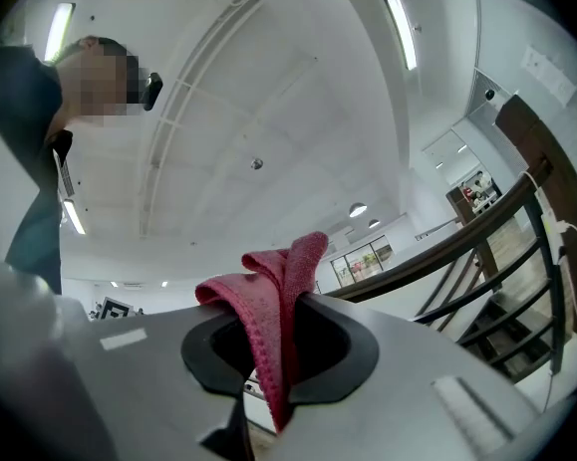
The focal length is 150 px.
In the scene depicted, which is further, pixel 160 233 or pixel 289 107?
pixel 160 233

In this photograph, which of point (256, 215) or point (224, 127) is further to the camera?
point (256, 215)

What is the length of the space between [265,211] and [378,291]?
4.220 metres

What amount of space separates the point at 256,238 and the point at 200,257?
85.62 inches

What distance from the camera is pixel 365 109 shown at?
4.880 feet

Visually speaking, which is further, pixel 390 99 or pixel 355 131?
pixel 355 131

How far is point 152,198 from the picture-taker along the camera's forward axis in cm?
233.9

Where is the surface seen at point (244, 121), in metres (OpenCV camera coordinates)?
(-0.700, -1.722, 1.998)

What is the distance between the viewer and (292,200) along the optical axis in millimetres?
4447

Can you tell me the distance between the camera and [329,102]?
204.9cm

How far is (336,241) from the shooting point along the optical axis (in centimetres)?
633.2

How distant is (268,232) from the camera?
567.0cm

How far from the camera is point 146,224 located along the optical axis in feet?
9.581

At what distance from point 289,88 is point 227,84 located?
35.51 inches

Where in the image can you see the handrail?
(447, 249)

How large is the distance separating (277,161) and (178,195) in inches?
90.11

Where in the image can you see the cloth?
(277, 300)

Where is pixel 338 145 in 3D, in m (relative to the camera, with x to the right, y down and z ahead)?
(1.150, -1.922, 3.041)

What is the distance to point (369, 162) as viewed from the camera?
3805 millimetres
